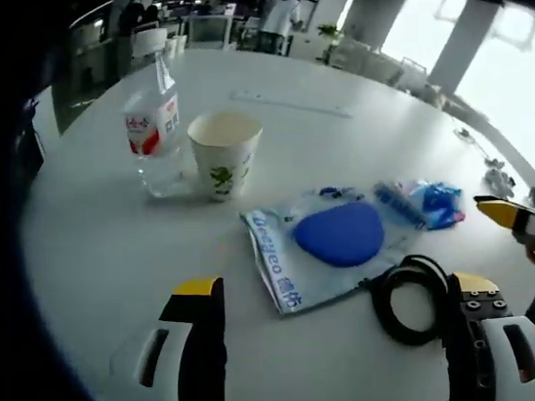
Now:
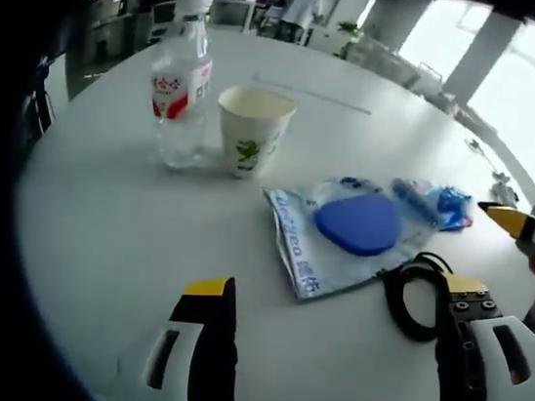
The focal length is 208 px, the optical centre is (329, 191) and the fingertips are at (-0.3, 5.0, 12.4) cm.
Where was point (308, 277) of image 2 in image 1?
[290, 293]
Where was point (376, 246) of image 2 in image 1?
[358, 255]
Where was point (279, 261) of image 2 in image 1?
[260, 280]
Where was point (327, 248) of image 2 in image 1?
[307, 263]
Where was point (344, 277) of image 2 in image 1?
[326, 290]
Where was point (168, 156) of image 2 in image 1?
[152, 187]
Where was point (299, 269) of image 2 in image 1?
[279, 286]
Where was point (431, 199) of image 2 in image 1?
[415, 199]
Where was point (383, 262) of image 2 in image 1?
[366, 271]
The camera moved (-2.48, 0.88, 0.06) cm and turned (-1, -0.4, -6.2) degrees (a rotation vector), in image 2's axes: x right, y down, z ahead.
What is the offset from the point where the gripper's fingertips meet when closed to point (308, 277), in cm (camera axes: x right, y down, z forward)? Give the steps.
In image 1: (290, 293)
Lens distortion: too large to triangulate
Estimated depth ≈ 16.2 cm
Right of the camera ≈ -1.7 cm
Down from the camera ≈ 7.2 cm
Offset = (right, down, depth) - fingertips = (-1.7, 7.2, 16.2) - (-0.3, 5.0, 12.4) = (-1.4, 2.2, 3.8) cm
If I closed now, would that point be between the fingertips? no
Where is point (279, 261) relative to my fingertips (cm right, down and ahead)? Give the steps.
In image 1: (260, 280)
Lens distortion: too large to triangulate
Estimated depth ≈ 17.1 cm
Right of the camera ≈ -4.4 cm
Down from the camera ≈ 6.2 cm
Offset = (right, down, depth) - fingertips = (-4.4, 6.2, 17.1) - (-0.3, 5.0, 12.4) = (-4.1, 1.2, 4.7) cm
If I closed now, would that point be between the fingertips? no
